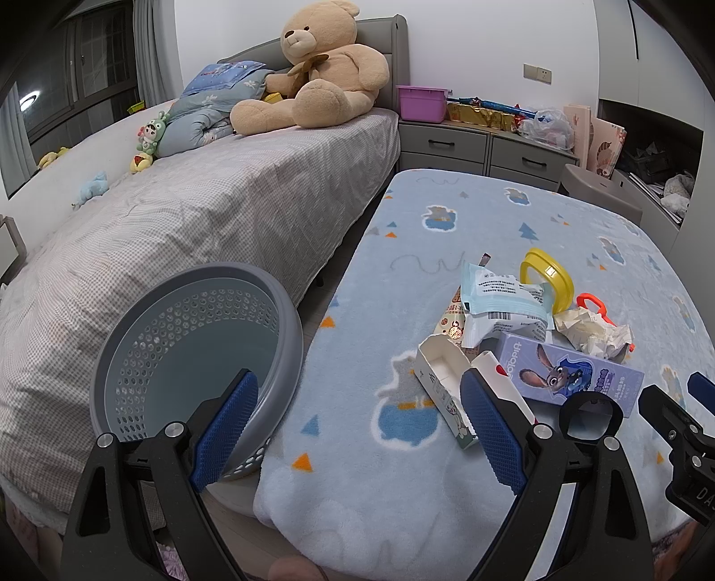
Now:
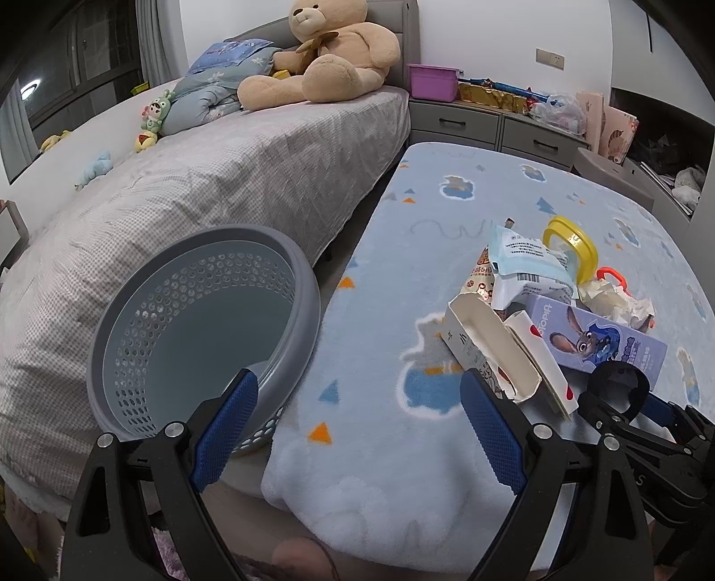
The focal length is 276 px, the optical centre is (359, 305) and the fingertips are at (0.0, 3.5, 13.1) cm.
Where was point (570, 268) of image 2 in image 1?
[546, 300]
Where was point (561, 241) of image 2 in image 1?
[537, 273]
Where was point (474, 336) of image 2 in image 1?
[445, 373]
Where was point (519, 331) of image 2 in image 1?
[484, 372]
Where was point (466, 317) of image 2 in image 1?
[438, 355]
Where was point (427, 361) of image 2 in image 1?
[401, 397]
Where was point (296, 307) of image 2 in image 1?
[281, 345]
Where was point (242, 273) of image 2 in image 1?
[233, 307]
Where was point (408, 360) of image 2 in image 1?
[383, 396]
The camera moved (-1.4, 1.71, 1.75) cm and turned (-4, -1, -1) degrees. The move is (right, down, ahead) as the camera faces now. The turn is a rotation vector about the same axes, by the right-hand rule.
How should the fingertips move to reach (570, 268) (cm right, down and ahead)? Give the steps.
Match in image 1: (546, 300)
Lens distortion: too large to triangulate
Depth ≈ 20.3 cm
Right of the camera ≈ 20.1 cm
Down from the camera ≈ -3.5 cm
Offset = (right, down, depth) − fingertips = (20.1, -3.5, 20.3) − (0.0, 3.5, 13.1) = (20.1, -7.0, 7.2) cm
Between the fingers? no
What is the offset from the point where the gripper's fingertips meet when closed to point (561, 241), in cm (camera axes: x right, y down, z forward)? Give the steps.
Match in image 1: (537, 273)
Lens distortion: too large to triangulate
Depth ≈ 20.6 cm
Right of the camera ≈ 19.4 cm
Down from the camera ≈ -6.1 cm
Offset = (right, down, depth) − fingertips = (19.4, -6.1, 20.6) − (0.0, 3.5, 13.1) = (19.4, -9.6, 7.5) cm
Between the fingers? no
